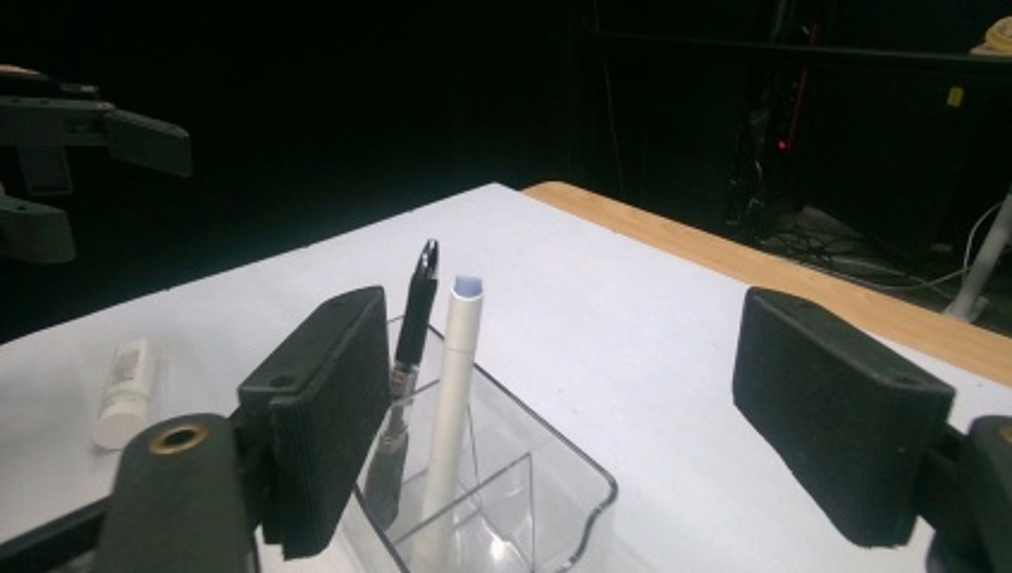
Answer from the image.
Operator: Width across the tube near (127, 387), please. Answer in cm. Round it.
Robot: about 3cm
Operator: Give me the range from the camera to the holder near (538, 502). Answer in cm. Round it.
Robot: about 19cm
